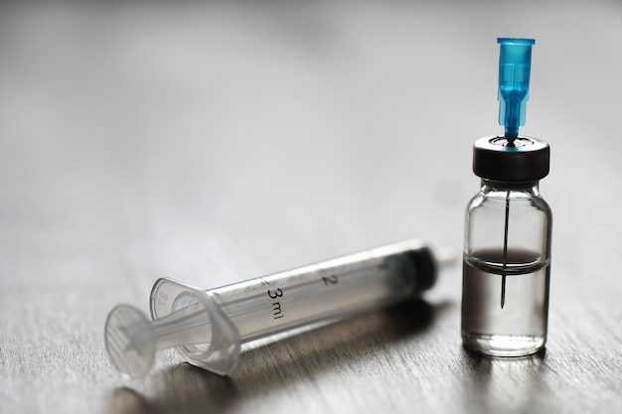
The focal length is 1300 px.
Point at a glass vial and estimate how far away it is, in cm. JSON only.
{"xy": [508, 249], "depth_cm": 22.7}
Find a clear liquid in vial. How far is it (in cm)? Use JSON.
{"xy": [516, 309], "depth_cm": 22.5}
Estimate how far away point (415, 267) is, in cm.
25.3
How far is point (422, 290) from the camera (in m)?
0.25
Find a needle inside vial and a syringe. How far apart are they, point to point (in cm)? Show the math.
Needle inside vial: at (505, 252), depth ≈ 22.5 cm
Syringe: at (265, 306), depth ≈ 23.2 cm
Gap in the image plane ≈ 4.3 cm
Depth gap = 23.2 − 22.5 = 0.7 cm
Straight-line distance = √(gap in the image plane² + depth gap²) = √(4.3² + 0.7²) = 4.4 cm
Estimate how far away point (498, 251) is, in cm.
22.7
